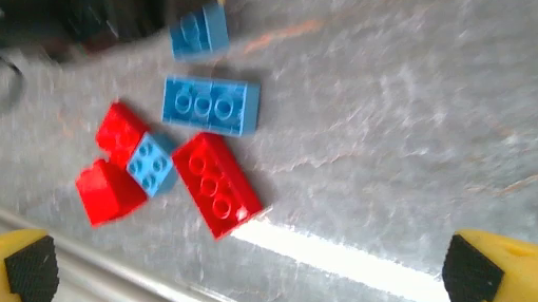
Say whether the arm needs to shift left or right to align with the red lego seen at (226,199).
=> Left
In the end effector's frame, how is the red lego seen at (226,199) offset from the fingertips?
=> Left by 14 mm, down by 101 mm, forward by 136 mm
